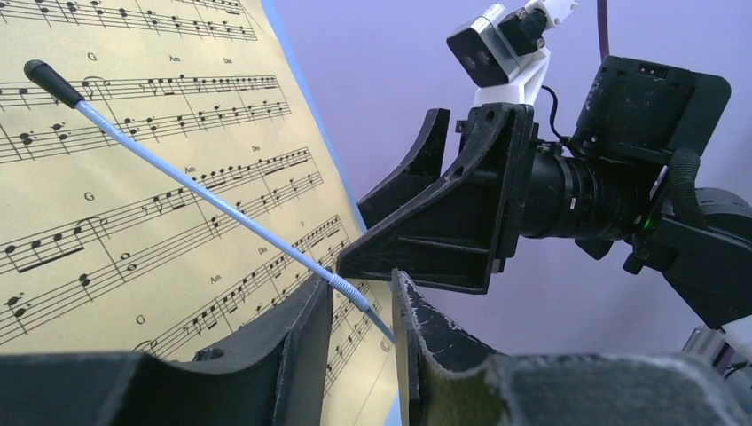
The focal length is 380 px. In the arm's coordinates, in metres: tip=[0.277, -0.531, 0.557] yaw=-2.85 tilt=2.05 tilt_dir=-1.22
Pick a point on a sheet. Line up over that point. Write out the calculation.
Sheet: pixel (137, 274)
Spot straight below the gripper: (343, 414)
Gap right in the picture ≈ -0.077 m
Gap up in the picture ≈ -0.014 m (measured parallel to the ground, though from here the point appears above the landing spot)
Picture right, in the arm's axes = (cos(yaw), sin(yaw)) = (cos(-2.85), sin(-2.85)) = (-0.958, -0.287)
Picture up, in the arm's axes = (-sin(yaw), cos(yaw)) = (0.287, -0.958)
Move = gap right × picture right + gap up × picture up = -0.077 × (-0.958, -0.287) + (-0.014) × (0.287, -0.958) = (0.070, 0.036) m
Target = tip + move = (0.277, -0.531) + (0.070, 0.036) = (0.347, -0.495) m
Distance to move = √(0.070² + 0.036²) = 0.079 m
Lined up before moving (within 0.02 m)? 0.079 ≥ 0.02, so no
